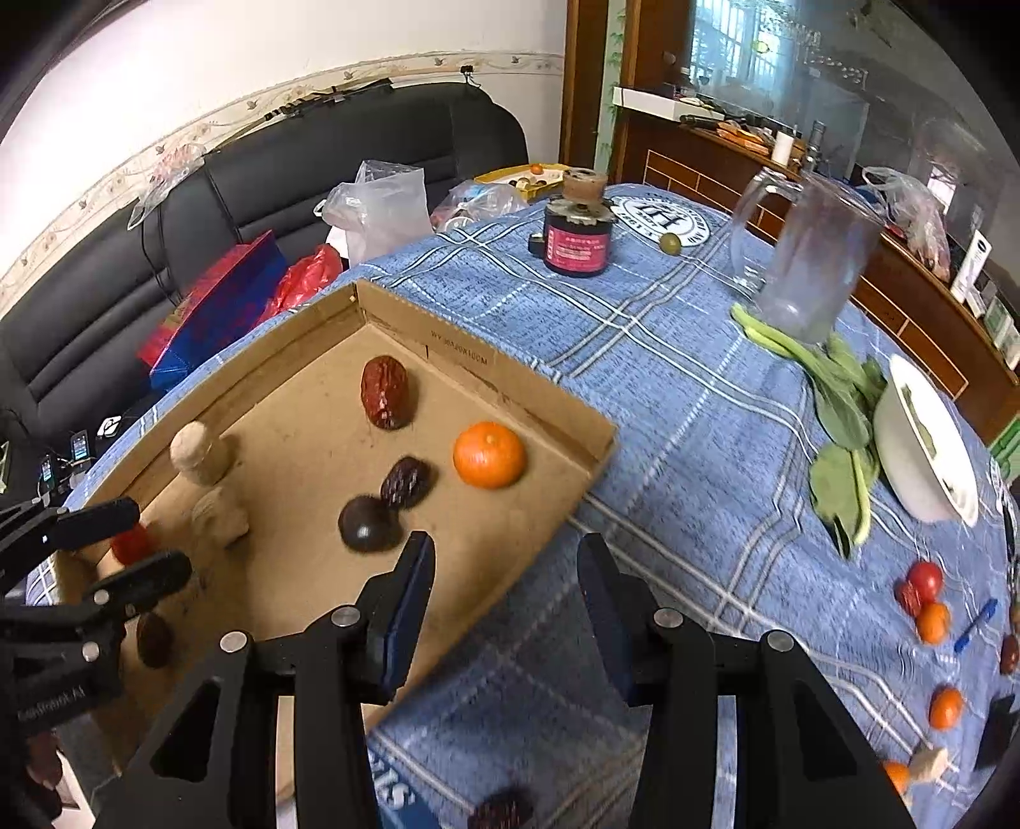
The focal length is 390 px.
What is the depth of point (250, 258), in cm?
51.2
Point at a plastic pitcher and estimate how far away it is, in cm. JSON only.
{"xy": [784, 298], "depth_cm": 24.4}
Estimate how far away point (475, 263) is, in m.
0.300
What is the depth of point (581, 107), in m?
0.925
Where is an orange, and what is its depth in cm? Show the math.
Position in the image: (490, 458)
Edge pixels: (453, 455), (526, 455)
Size in pixels = 526 - 453 = 73 px
True size ≈ 3.3 cm
Depth = focal length × true size / size in pixels = 390 × 3.3 / 73 = 17.6 cm
